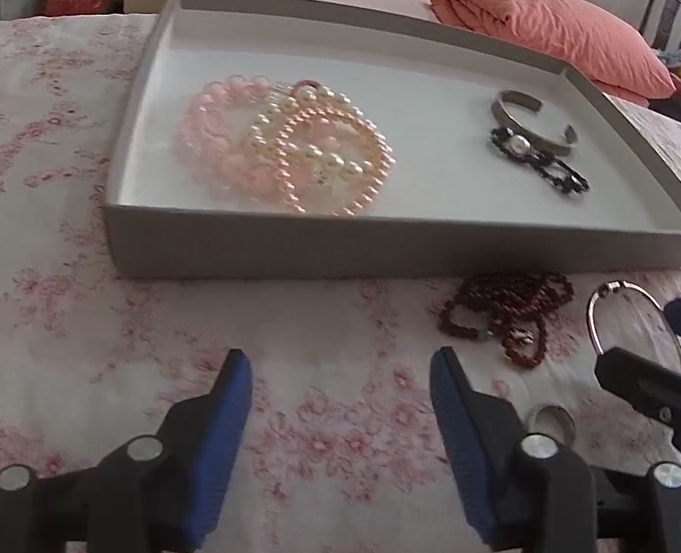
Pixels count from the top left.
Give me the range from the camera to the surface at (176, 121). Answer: Approximately 0.206m.
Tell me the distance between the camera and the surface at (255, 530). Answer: About 0.112m.
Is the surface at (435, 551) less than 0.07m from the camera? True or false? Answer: false
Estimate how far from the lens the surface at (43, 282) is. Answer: 0.140m, roughly.
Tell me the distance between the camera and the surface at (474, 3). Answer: It's about 1.133m away.
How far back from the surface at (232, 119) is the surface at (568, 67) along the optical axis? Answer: The surface at (568, 67) is farther by 0.133m.
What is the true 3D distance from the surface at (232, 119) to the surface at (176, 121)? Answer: 0.030m
